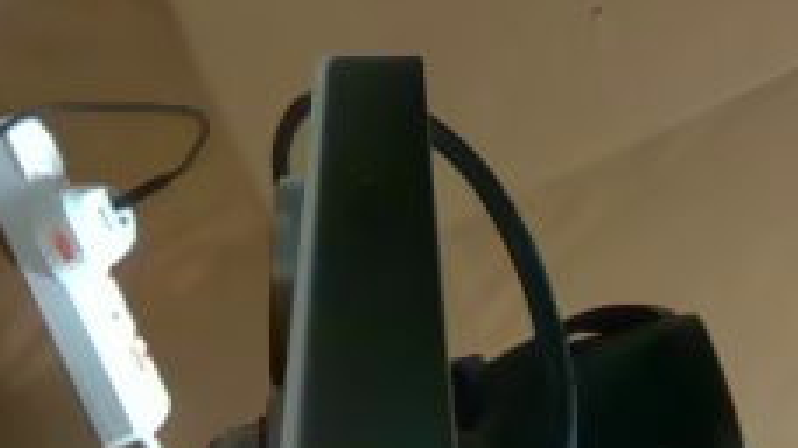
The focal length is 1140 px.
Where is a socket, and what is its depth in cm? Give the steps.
Position in the image: (82, 285)
Endpoints: (18, 120), (162, 424)
Size in pixels = sqrt((162 - 18)^2 + (424 - 120)^2) = 336 px
Physical size: about 20.4 cm
Depth = focal length * physical size / size in pixels = 1140 * 20.4 / 336 = 69.2 cm
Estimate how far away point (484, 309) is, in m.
1.036
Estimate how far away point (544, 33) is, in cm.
100.7
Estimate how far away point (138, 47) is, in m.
0.981
